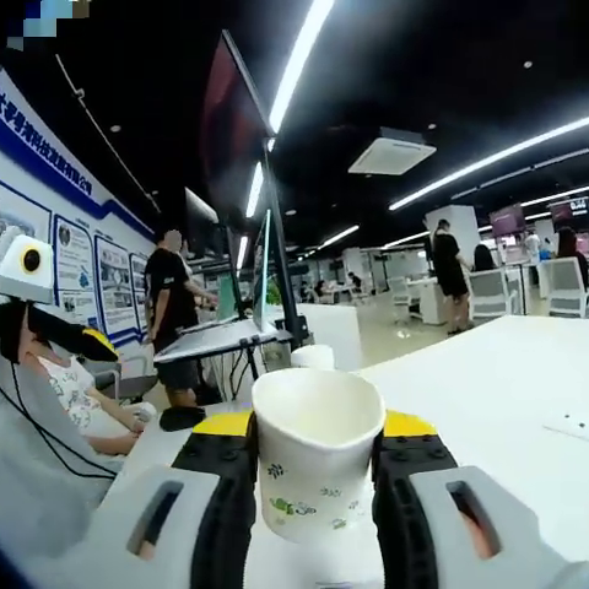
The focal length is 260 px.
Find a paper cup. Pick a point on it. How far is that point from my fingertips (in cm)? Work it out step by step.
Where the fingertips would meet: pixel (334, 404), depth: about 12.8 cm
Paper cup: pixel (309, 356), depth: about 18.8 cm
Ahead = object depth - fingertip depth = 18.8 - 12.8 = 6.0 cm
Right of the fingertips: about -1.3 cm
Down from the fingertips: about -1.3 cm
Total distance = sqrt(ahead^2 + right^2 + down^2) = sqrt(6.0^2 + (-1.3)^2 + (-1.3)^2) = 6.3 cm
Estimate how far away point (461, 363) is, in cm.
50.3
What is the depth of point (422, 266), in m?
5.123
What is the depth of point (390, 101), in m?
1.994
